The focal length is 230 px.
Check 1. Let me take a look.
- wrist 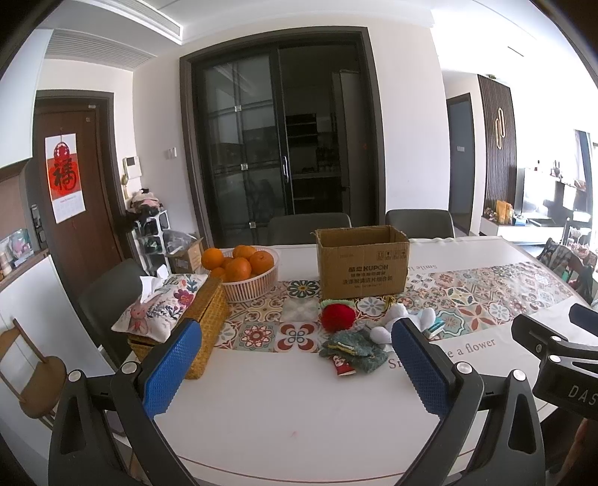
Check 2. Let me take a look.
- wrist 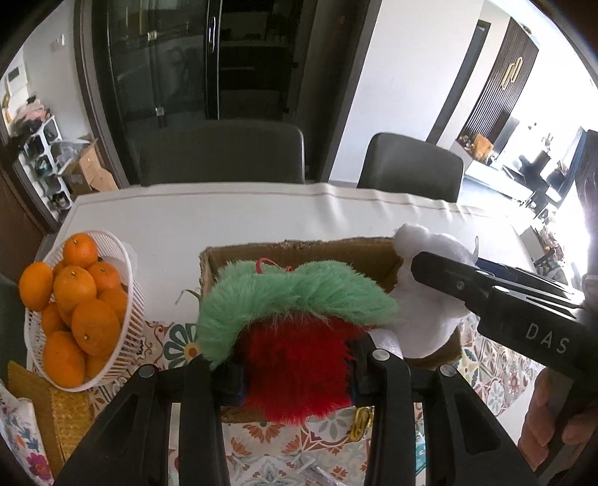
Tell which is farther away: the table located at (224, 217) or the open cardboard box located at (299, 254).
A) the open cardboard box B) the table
B)
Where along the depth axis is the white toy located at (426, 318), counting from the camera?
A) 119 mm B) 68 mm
A)
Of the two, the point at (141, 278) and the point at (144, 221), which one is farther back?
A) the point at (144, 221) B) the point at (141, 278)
A)
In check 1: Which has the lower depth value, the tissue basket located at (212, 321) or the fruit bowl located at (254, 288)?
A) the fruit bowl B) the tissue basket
B)
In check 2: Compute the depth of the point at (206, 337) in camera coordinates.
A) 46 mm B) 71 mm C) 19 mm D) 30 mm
B)
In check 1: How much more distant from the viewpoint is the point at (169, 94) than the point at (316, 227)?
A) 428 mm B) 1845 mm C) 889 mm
A)
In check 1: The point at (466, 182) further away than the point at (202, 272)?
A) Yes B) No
A)
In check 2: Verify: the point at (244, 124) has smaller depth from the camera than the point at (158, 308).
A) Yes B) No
B)
